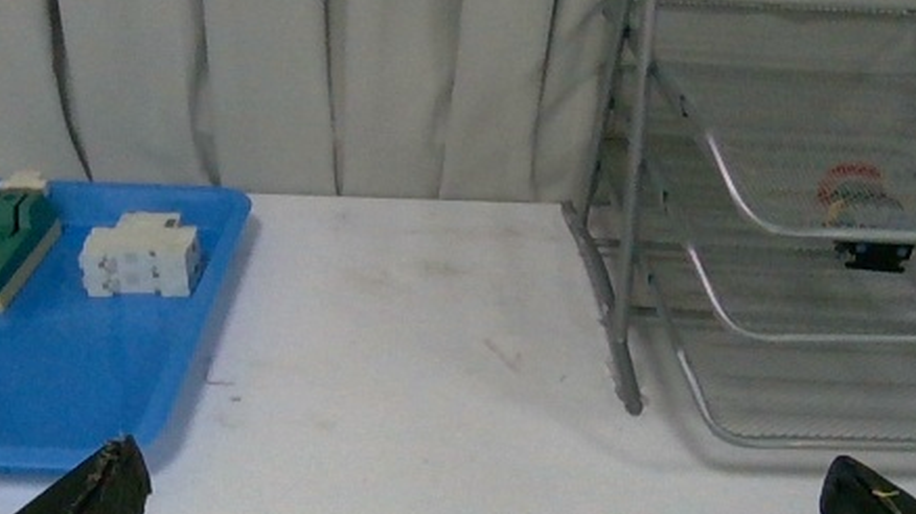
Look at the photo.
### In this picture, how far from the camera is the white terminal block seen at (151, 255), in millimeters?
591 mm

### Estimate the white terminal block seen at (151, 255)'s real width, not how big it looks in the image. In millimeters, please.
85 mm

